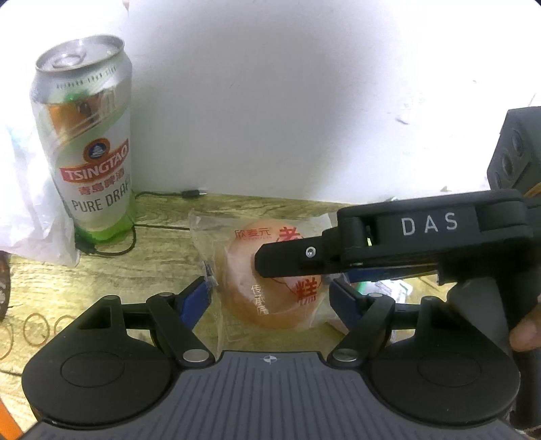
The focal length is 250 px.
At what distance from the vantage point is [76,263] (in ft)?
0.58

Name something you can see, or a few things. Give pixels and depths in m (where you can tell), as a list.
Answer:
- wrapped cake (243, 270): 0.139 m
- white plastic bag (30, 209)
- black cable (159, 193)
- beer can (88, 152): 0.116 m

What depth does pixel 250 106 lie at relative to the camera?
0.18 meters

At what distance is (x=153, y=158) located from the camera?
0.21 meters

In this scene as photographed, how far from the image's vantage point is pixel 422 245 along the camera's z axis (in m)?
0.07

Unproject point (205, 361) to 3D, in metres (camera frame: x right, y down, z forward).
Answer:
(-0.017, 0.035, 0.059)

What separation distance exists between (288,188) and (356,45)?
0.17 metres

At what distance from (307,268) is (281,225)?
51 millimetres

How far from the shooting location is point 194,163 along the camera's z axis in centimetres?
22.5

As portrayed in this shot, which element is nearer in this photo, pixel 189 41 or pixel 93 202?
pixel 189 41

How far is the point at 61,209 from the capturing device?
13.7 centimetres

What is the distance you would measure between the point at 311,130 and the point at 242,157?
0.07 metres

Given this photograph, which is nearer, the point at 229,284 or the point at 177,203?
the point at 229,284

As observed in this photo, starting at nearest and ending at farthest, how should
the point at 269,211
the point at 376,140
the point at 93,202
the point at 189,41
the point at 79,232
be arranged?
1. the point at 189,41
2. the point at 93,202
3. the point at 79,232
4. the point at 376,140
5. the point at 269,211

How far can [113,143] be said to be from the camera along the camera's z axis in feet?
0.43

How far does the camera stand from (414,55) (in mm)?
148

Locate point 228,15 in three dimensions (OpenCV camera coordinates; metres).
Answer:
(-0.026, -0.130, 0.116)

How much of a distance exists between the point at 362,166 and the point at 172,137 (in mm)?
198
